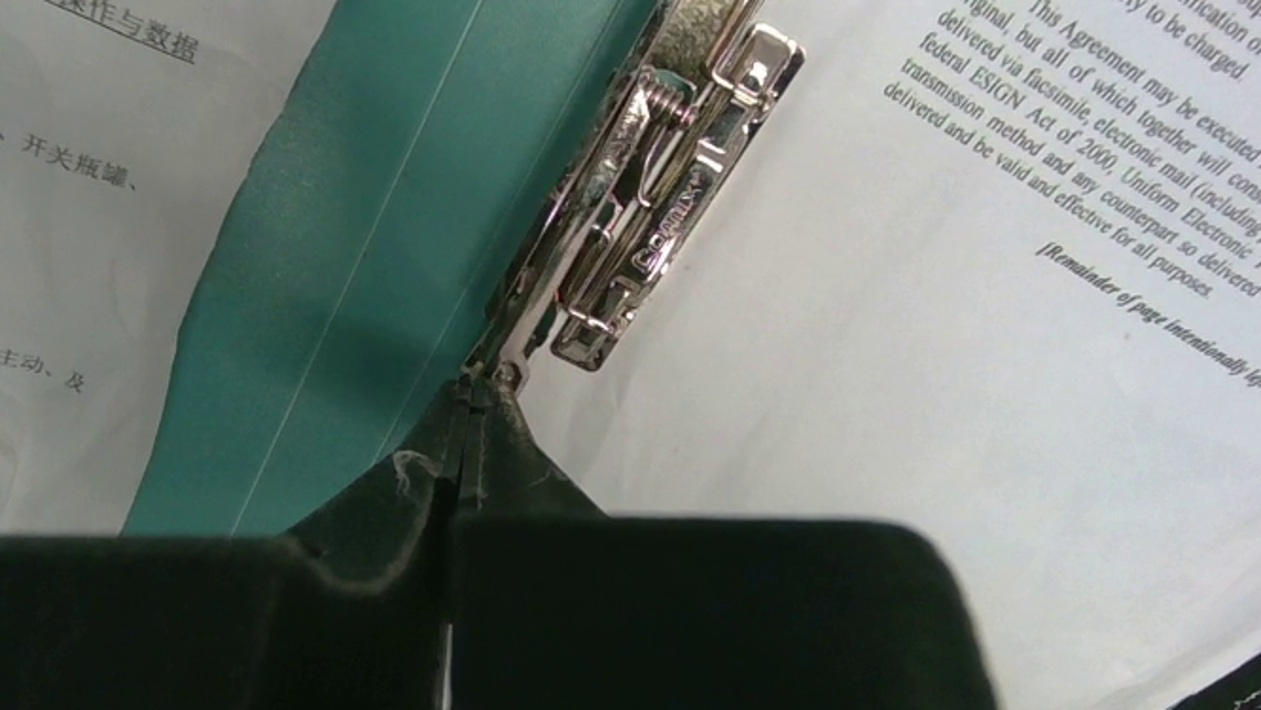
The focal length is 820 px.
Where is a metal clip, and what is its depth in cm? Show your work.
Location: (705, 74)
Edges: (597, 123), (716, 191)
Apparent span = sqrt((716 - 597)^2 + (191 - 123)^2) = 137 px
Actual span: about 2.3 cm
Distance = focal length * actual span / apparent span = 820 * 2.3 / 137 = 13.8 cm
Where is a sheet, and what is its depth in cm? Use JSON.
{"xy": [19, 14], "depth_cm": 12.6}
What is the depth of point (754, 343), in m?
0.158
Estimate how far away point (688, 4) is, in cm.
12.6
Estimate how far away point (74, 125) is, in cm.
13.4
